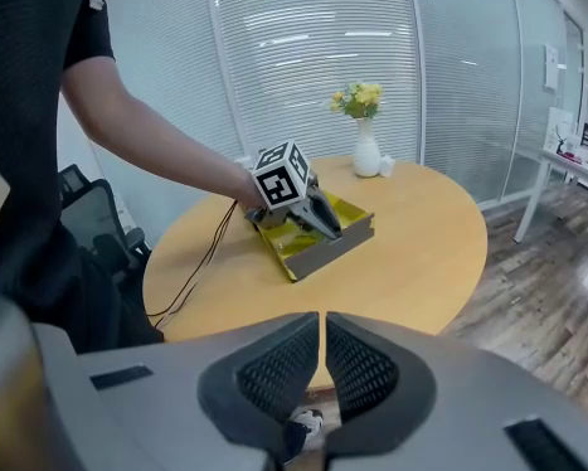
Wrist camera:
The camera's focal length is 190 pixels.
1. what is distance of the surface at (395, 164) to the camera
26.4 inches
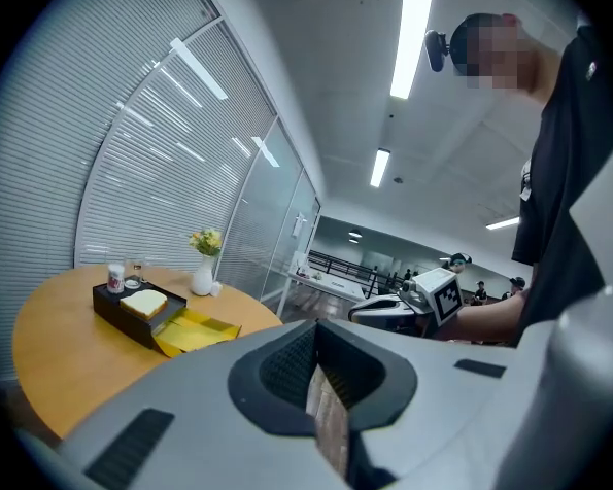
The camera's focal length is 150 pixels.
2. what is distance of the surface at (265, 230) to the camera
80.0 inches
